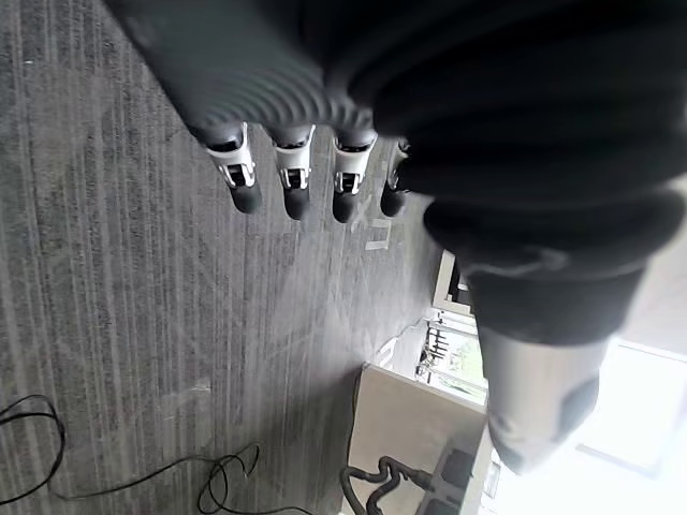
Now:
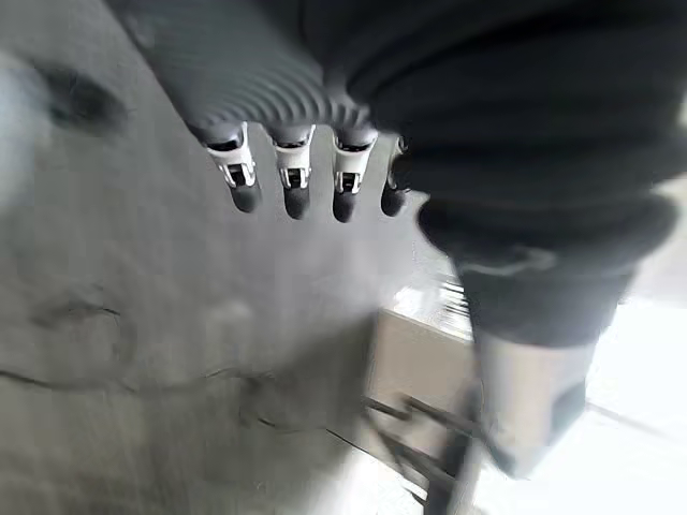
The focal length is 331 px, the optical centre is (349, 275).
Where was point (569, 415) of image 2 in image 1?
on the gripper
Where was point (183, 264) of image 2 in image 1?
[146, 344]
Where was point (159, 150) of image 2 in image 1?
[137, 241]
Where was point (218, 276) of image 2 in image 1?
[180, 354]
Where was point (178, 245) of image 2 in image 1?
[144, 325]
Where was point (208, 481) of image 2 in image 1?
out of view
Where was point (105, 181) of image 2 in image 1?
[81, 270]
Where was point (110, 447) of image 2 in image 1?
out of view
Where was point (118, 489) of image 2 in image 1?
out of view
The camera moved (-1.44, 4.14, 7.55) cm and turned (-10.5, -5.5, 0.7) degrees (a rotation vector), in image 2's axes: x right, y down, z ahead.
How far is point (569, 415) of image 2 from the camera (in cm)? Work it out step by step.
In image 1: it moves with the camera, so can't triangulate
Depth ≈ 7.9 cm
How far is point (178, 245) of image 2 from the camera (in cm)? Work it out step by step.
In image 1: (144, 325)
Lens distortion: small
With the camera's turn undone = (144, 325) rotated by (10.5, 5.5, -0.7) degrees = (188, 265)
Shift in y = 265 - 245 = 20 px
Pixels from centre = 265 - 275 = -10 px
Depth = (focal length · move down - pixels from centre · move ahead) / shift = (331 · 4.14 - (-10) · 7.55) / 20 = (1370.34 - (-75.5)) / 20 = 1445.84 / 20 = 72.3 cm
